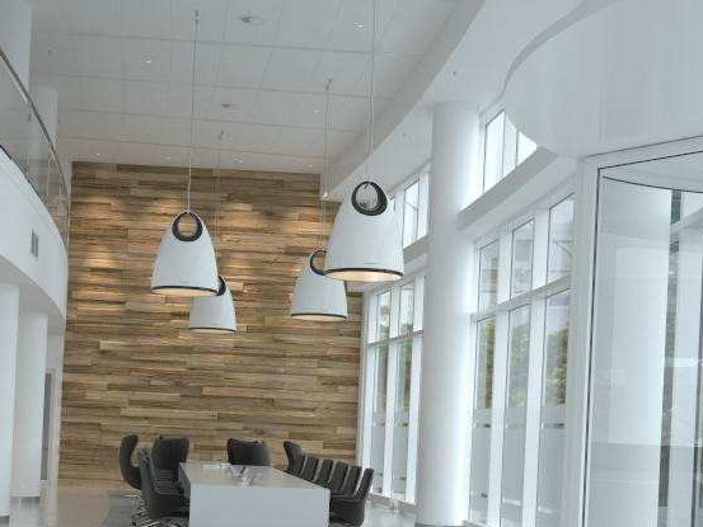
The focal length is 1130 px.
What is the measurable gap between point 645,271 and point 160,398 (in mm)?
17190

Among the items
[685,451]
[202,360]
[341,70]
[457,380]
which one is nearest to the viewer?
[685,451]

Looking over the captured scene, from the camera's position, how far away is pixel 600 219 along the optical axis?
713 cm

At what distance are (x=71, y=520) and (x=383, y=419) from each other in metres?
8.78

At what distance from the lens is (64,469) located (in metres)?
22.4

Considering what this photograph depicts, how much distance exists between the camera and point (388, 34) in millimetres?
15755

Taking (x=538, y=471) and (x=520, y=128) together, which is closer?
(x=520, y=128)

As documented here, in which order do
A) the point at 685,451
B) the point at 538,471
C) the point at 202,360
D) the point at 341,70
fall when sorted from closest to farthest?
1. the point at 685,451
2. the point at 538,471
3. the point at 341,70
4. the point at 202,360

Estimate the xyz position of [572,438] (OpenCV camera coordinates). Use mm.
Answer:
(1351, 1076, 6977)

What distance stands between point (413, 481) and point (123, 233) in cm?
808

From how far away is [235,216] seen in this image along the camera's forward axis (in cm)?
2366

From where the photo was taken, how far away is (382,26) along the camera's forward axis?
50.6ft

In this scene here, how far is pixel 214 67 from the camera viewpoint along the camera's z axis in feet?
56.5

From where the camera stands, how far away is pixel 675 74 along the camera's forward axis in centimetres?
565

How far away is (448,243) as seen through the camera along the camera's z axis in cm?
1646

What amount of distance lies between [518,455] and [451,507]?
1735 millimetres

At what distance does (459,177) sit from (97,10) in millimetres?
5493

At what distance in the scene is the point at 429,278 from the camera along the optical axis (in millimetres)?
16570

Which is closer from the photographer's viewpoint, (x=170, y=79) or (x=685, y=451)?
(x=685, y=451)

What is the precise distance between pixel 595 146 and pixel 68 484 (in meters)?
17.7

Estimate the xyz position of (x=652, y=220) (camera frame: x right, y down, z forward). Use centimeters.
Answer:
(174, -23, 688)

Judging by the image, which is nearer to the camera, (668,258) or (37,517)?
(668,258)

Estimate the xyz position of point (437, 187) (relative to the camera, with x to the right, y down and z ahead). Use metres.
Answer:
(1.22, -1.06, 16.67)
